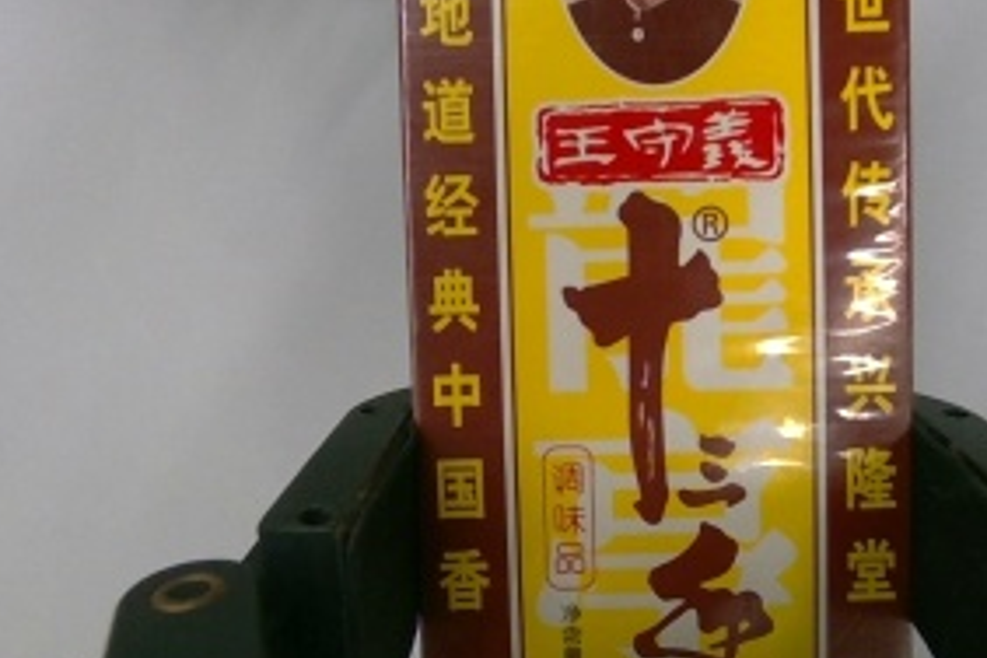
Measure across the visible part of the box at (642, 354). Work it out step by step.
Actual size ≈ 5.2 cm
Opposite edges: (414, 357), (908, 352)
Apparent size = √((908 - 414)² + (357 - 352)²) = 494 px
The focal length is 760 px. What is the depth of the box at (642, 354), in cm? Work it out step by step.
Distance = focal length × actual size / apparent size = 760 × 5.2 / 494 = 8.0 cm
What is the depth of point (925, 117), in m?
0.16
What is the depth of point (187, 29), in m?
0.21
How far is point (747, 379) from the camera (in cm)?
8.0
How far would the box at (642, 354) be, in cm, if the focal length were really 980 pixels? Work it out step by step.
Distance = focal length × actual size / apparent size = 980 × 5.2 / 494 = 10.3 cm
